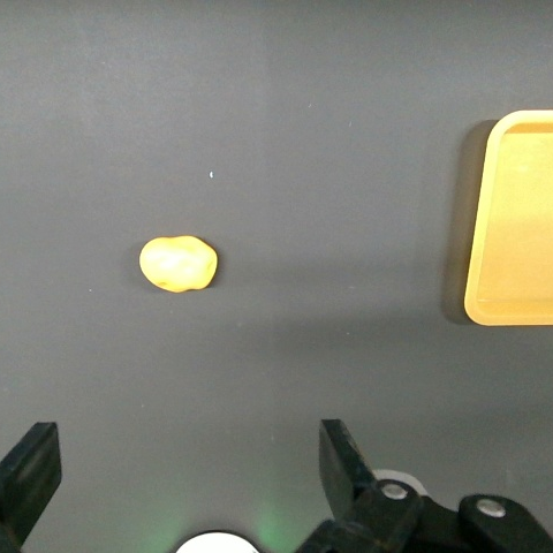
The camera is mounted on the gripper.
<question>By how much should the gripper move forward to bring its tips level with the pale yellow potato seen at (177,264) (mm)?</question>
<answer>367 mm</answer>
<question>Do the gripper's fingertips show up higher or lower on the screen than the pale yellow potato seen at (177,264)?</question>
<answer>Lower</answer>
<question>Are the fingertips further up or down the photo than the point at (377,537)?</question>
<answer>Up</answer>
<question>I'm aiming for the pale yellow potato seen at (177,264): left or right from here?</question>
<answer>Left</answer>
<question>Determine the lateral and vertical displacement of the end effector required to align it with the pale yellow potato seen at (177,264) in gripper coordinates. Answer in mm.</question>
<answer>Left 38 mm, then up 50 mm</answer>
